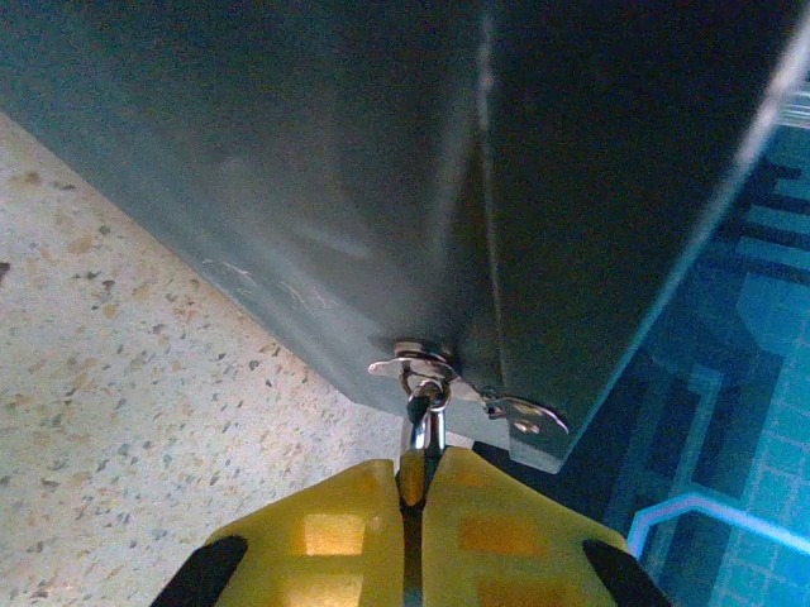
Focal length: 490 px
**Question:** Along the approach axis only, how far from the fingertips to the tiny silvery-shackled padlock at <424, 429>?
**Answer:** 0.7 cm

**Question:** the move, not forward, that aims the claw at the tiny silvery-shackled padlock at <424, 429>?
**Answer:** 0.2 cm to the right and 0.7 cm up

